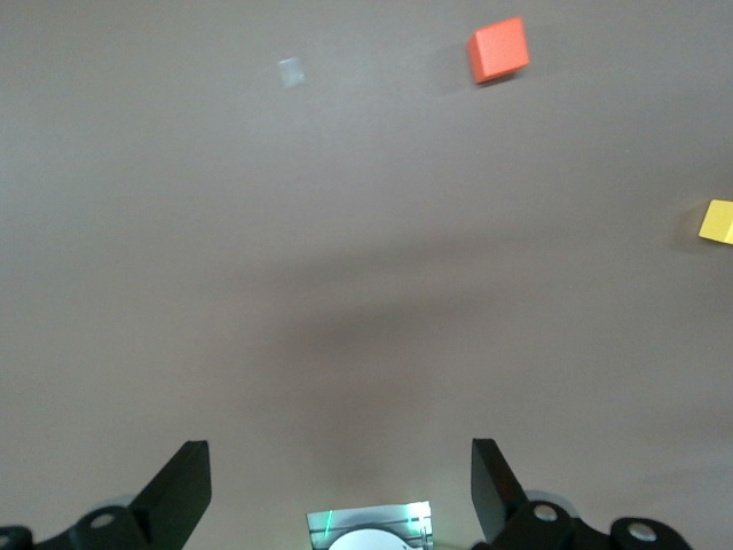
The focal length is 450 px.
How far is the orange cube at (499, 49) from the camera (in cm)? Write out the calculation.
Actual size ≈ 6.5 cm
Edges: (468, 59), (526, 41)
Size in the image = √((526 - 468)² + (59 - 41)²) = 61 px
Distance from the camera = focal length × actual size / size in the image = 450 × 6.5 / 61 = 48.0 cm
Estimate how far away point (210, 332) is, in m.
0.604
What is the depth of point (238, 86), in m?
0.524
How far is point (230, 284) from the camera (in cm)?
58.7
